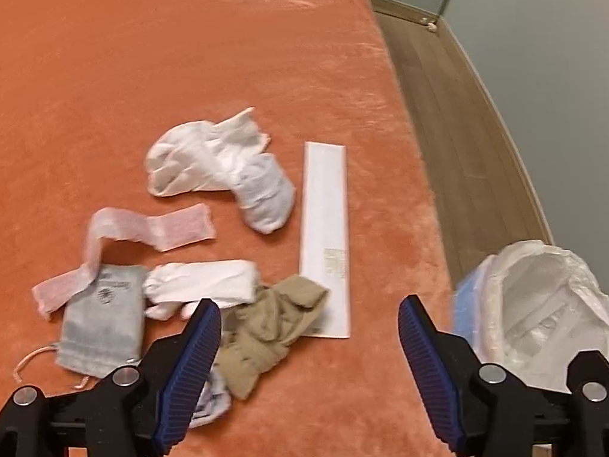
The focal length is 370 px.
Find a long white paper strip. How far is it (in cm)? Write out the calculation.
Pixel: (326, 236)
Edges: (300, 241), (348, 239)
Size in the image = √((348 − 300)² + (241 − 239)²) = 48 px
Physical size ≈ 4.8 cm
Depth = focal length × physical size / size in the image = 370 × 4.8 / 48 = 37.0 cm
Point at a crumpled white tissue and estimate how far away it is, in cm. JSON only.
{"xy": [215, 164], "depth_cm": 34.1}
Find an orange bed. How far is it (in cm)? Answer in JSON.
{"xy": [65, 55], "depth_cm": 42.5}
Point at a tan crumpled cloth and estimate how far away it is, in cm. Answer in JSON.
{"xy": [272, 326], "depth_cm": 25.7}
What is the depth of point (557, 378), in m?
0.401
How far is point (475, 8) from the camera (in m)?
1.523
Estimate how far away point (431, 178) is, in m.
1.163
